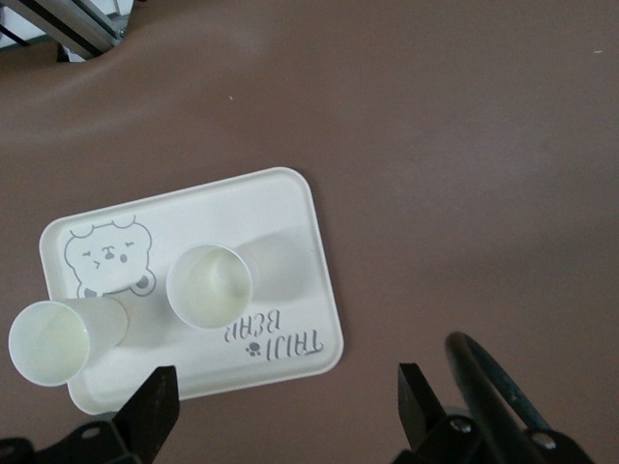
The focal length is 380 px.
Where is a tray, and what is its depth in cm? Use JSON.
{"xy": [256, 213], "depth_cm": 40.3}
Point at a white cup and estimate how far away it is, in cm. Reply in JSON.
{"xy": [209, 285], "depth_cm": 40.7}
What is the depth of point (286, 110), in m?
0.404
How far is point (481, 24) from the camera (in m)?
0.391
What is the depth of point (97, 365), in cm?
41.6
